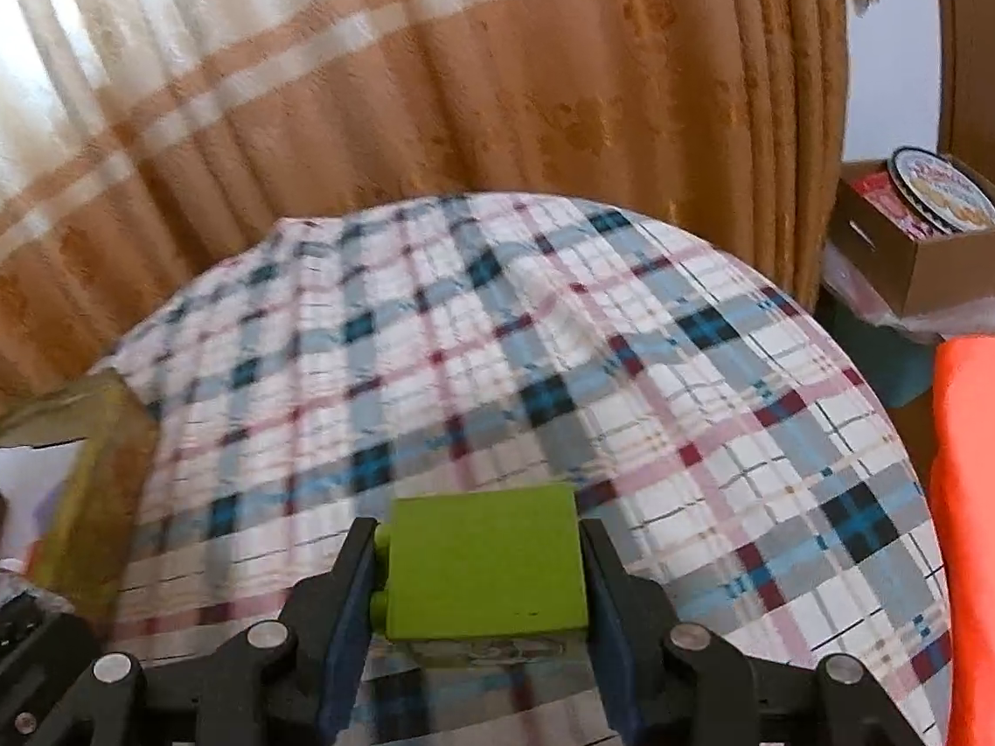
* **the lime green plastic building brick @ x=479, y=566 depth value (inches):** 4
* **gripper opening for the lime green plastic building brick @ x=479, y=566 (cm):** 4
